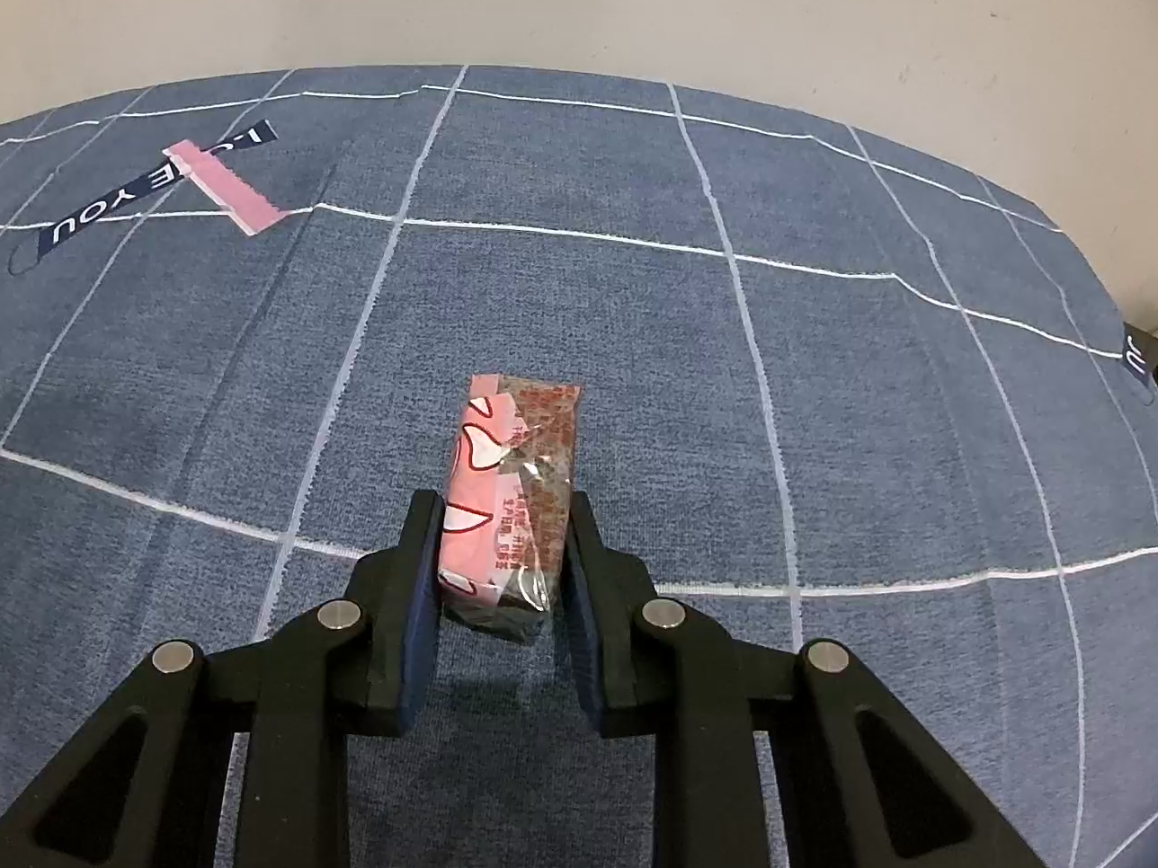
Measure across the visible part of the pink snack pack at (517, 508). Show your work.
Actual span: about 2.3 cm
Edge pixels: (446, 499), (567, 515)
Span in pixels = sqrt((567 - 446)^2 + (515 - 499)^2) = 122 px
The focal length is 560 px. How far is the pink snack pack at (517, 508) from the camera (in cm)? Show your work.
Distance = focal length * actual span / span in pixels = 560 * 2.3 / 122 = 10.6 cm
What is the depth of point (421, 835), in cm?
8.3
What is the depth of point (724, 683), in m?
0.060
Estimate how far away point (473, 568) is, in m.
0.096
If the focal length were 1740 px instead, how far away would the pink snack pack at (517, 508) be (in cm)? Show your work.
Distance = focal length * actual span / span in pixels = 1740 * 2.3 / 122 = 32.8 cm
